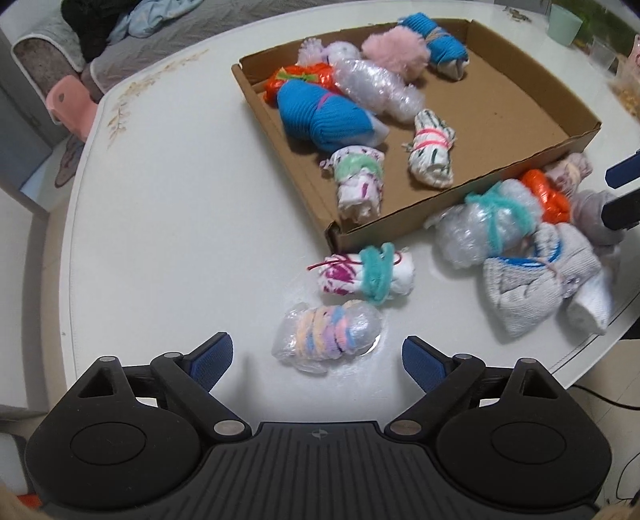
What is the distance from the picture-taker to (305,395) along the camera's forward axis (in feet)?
0.544

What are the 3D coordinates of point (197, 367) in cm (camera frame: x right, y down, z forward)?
(-4.4, 3.5, 9.6)

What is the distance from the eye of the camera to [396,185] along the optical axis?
0.677 feet

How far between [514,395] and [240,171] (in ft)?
0.775

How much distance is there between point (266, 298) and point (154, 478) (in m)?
0.151

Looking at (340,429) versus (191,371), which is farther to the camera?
(191,371)

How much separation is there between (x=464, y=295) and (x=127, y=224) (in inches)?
11.18

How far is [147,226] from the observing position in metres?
0.225

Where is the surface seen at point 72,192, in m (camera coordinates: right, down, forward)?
(-0.308, -0.094, 0.263)

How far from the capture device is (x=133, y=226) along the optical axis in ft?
0.747

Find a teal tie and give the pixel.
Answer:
[367,272]

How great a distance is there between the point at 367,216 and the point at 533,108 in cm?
26.4

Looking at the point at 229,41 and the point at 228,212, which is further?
the point at 229,41

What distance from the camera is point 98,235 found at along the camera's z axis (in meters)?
0.235

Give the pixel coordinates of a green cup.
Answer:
(564, 26)

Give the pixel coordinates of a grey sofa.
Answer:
(120, 40)

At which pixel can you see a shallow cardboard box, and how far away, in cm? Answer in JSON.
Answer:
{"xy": [440, 200], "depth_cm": 16.4}

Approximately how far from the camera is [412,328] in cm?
17.3

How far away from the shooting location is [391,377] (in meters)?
0.164

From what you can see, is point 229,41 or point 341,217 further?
point 229,41

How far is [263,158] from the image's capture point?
233 millimetres
